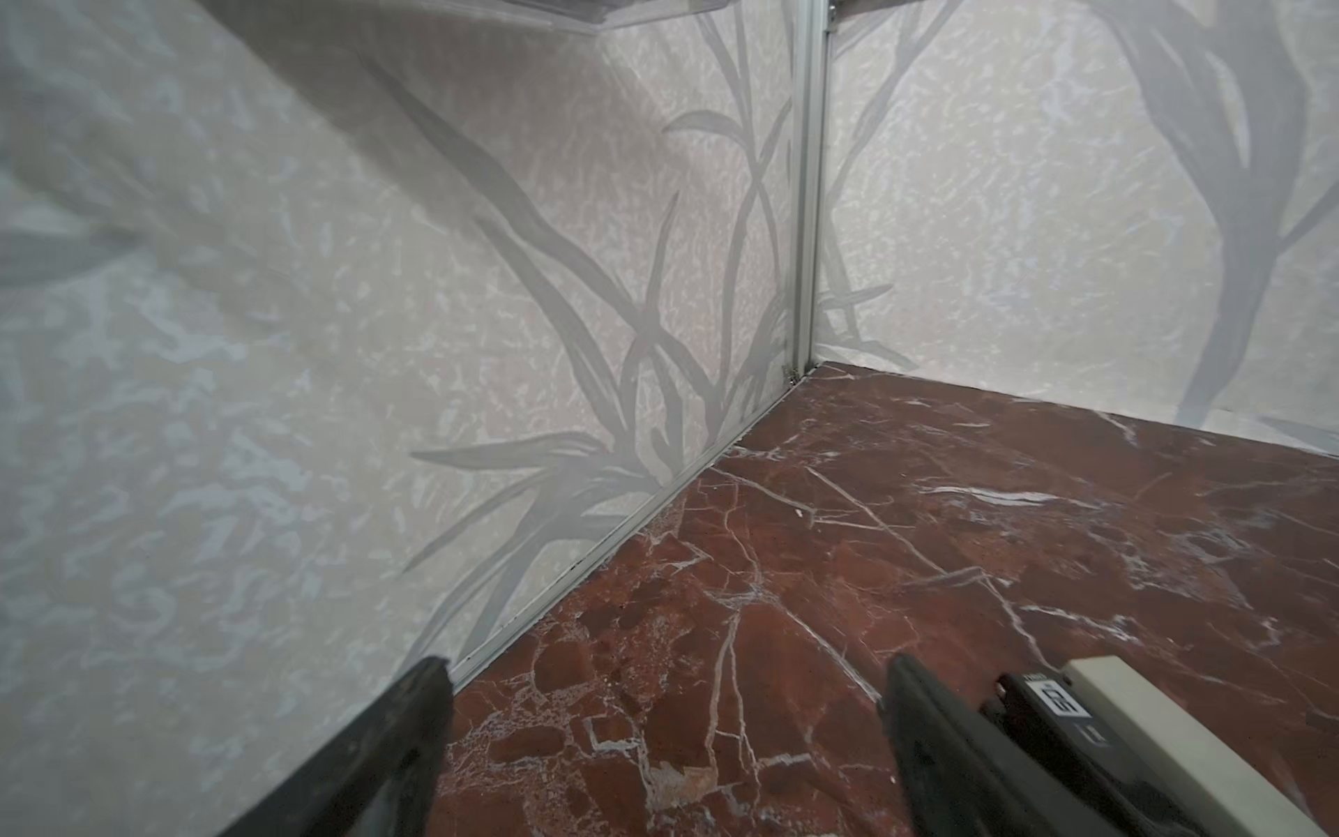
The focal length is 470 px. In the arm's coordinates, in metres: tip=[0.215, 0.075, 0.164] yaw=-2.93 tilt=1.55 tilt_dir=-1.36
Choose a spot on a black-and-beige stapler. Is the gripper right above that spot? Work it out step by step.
Black-and-beige stapler: at (1130, 731)
Going straight down, the gripper lands: below the picture
Offset right in the picture ≈ 0.188 m
Offset up in the picture ≈ 0.057 m
Picture right, in the arm's axes = (cos(yaw), sin(yaw)) = (cos(-2.93), sin(-2.93)) = (-0.978, -0.210)
Picture up, in the arm's axes = (-sin(yaw), cos(yaw)) = (0.210, -0.978)
Move = offset right × picture right + offset up × picture up = 0.188 × (-0.978, -0.210) + 0.057 × (0.210, -0.978) = (-0.172, -0.095) m
Target = tip + move = (0.215, 0.075) + (-0.172, -0.095) = (0.043, -0.020) m
Length of the move = √((-0.172)² + (-0.095)²) = 0.196 m
Lined up (within 0.02 m)? 0.196 ≥ 0.02, so no
